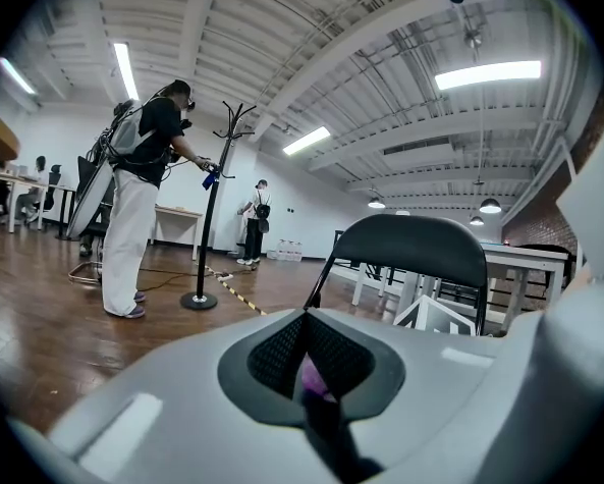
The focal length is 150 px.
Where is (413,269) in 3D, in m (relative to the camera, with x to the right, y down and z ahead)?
(0.304, 0.078, 0.366)

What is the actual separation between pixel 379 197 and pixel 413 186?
1.219 m

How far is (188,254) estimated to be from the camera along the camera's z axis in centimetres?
238.6

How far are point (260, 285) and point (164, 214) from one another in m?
2.494

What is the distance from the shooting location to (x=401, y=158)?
2.636 m

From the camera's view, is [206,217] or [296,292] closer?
[206,217]

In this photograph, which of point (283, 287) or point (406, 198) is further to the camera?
point (406, 198)

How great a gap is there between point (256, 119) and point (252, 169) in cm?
108.0

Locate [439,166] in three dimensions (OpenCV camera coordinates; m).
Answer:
(3.444, -1.852, 2.811)

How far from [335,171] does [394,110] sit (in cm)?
272.4

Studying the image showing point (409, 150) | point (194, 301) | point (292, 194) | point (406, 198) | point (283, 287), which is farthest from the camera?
point (406, 198)

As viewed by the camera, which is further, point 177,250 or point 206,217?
point 177,250

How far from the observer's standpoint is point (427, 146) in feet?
6.842

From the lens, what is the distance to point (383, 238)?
0.440 metres

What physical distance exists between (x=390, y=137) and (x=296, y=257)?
137.56 inches

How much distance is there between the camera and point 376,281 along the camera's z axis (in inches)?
96.72

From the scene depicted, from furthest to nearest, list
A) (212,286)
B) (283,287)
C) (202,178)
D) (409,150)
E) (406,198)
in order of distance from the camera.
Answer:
(406,198) → (202,178) → (409,150) → (283,287) → (212,286)

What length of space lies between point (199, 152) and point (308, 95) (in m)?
2.359

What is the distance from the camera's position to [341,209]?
509.8cm

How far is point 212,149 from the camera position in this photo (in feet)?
8.705

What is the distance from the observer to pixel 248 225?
2.718 metres

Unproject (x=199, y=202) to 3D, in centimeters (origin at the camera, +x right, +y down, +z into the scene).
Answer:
(-209.8, -79.4, 273.4)

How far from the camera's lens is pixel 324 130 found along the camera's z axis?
205.7 cm
